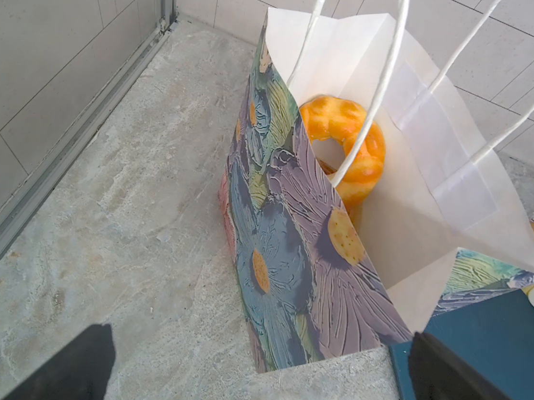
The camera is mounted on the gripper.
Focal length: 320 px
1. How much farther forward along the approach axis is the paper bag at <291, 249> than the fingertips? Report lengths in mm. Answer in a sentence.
The gripper's remaining advance to be level with the paper bag at <291, 249> is 110 mm.
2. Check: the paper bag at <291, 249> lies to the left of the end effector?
Nope
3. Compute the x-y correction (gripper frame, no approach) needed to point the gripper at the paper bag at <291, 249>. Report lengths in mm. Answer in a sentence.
The alignment correction needed for the paper bag at <291, 249> in the end effector's frame is 22 mm to the right and 66 mm down.
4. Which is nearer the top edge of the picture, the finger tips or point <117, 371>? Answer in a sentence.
The finger tips are closer to the top edge than point <117, 371>.
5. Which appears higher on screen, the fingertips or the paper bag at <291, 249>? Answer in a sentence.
In the photo, the paper bag at <291, 249> appears higher than the fingertips.
